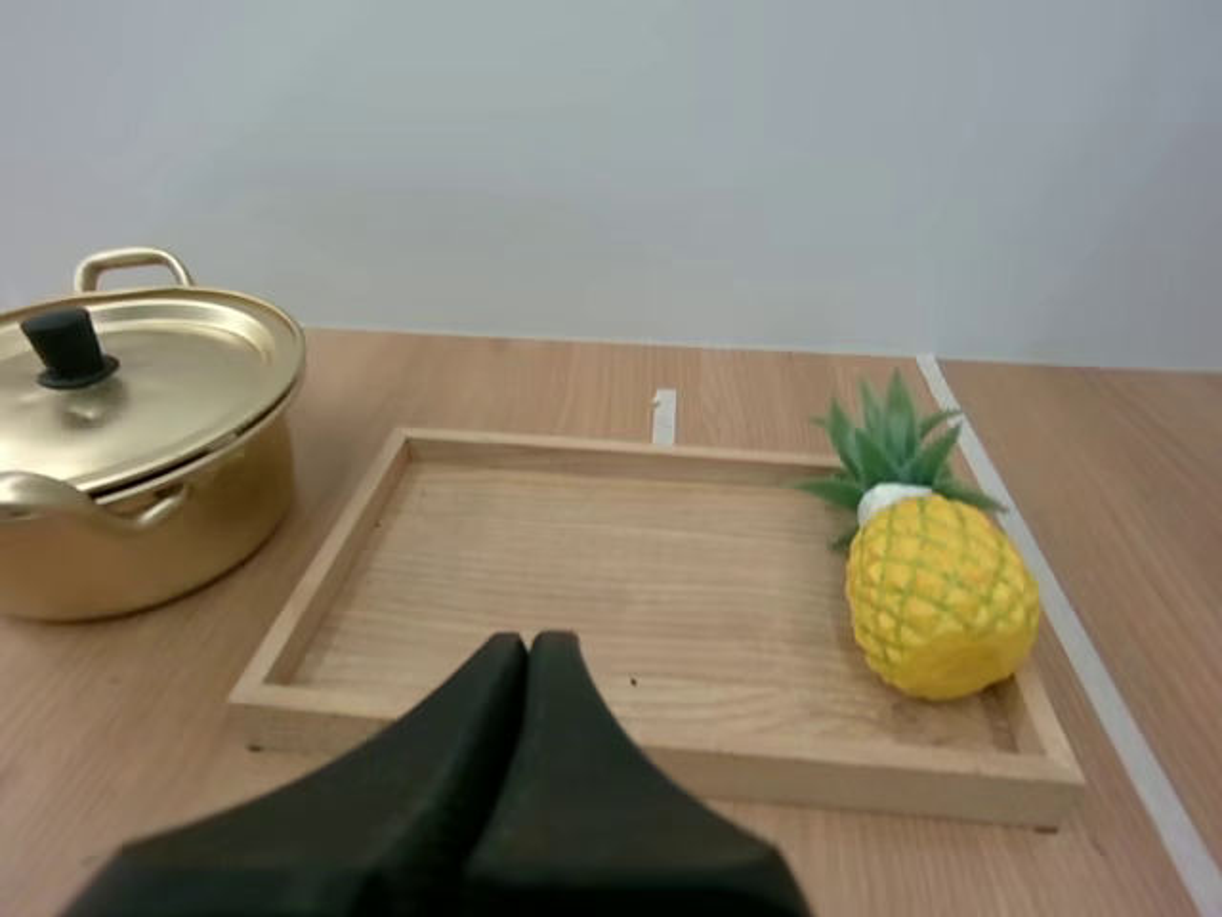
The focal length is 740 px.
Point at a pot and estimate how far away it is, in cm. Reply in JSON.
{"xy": [146, 449], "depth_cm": 26.2}
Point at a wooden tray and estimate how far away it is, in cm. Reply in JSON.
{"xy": [694, 574], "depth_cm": 30.3}
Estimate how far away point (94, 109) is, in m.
0.429
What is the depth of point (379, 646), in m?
0.270
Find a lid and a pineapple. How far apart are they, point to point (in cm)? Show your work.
Lid: pixel (125, 383), depth ≈ 28.9 cm
Pineapple: pixel (944, 597), depth ≈ 22.2 cm
Difference across the image ≈ 30.1 cm
Depth difference = 28.9 - 22.2 = 6.7 cm
Total distance = √(difference across the image² + depth difference²) = √(30.1² + 6.7²) = 30.8 cm
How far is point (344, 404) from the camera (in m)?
0.422
